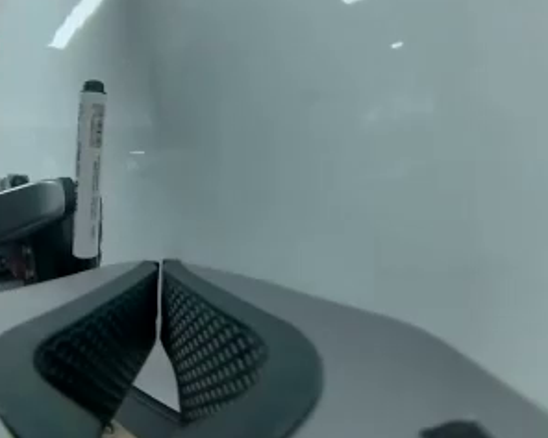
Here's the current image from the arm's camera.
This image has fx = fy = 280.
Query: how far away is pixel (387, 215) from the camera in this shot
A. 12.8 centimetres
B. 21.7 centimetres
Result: A
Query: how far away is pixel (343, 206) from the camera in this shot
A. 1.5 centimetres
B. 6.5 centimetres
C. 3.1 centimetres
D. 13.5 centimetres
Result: D
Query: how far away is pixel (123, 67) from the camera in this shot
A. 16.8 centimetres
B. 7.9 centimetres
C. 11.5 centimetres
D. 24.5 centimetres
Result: A
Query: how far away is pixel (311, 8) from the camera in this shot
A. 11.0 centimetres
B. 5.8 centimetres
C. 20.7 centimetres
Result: A
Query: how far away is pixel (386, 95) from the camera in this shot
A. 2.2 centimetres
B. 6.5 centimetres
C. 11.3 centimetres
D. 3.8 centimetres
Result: C
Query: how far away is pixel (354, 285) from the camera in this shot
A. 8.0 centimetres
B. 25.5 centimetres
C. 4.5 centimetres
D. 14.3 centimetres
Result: D
